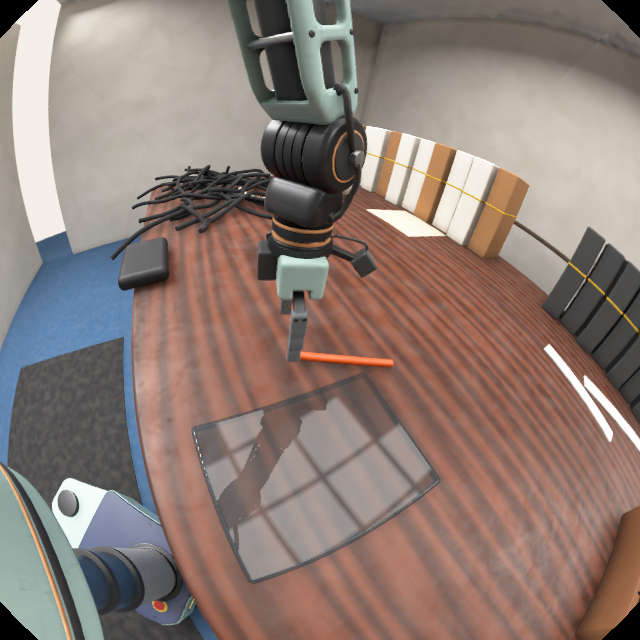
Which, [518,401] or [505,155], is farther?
[505,155]

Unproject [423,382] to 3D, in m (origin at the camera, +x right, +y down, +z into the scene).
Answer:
(0.170, 0.103, 0.391)

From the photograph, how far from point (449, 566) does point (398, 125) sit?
307.6 centimetres

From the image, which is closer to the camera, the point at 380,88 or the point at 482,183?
the point at 482,183

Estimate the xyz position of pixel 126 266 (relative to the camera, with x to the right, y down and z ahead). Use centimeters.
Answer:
(-41.8, -11.6, 43.7)

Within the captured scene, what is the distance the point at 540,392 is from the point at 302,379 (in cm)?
51.8

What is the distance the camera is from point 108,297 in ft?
4.682

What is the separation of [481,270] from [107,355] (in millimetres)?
1860

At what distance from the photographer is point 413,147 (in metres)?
0.966

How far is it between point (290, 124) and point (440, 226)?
1052 mm

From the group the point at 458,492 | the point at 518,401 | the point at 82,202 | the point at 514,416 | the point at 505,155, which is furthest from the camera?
the point at 82,202

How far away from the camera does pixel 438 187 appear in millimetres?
936

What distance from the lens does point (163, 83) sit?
4.107 ft

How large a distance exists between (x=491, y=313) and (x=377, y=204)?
0.780 m

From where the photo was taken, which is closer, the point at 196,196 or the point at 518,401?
the point at 518,401

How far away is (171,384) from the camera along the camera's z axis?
1.031 feet

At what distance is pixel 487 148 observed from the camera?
142.4cm

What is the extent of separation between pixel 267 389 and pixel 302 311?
0.448ft

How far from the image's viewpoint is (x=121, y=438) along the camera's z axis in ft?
2.692

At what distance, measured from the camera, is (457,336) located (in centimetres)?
49.3

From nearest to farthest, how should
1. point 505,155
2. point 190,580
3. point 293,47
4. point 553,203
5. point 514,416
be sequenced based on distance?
point 293,47 → point 190,580 → point 514,416 → point 553,203 → point 505,155

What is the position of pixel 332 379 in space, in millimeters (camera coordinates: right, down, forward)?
(18, 88, 372)

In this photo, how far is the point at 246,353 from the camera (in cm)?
38.0
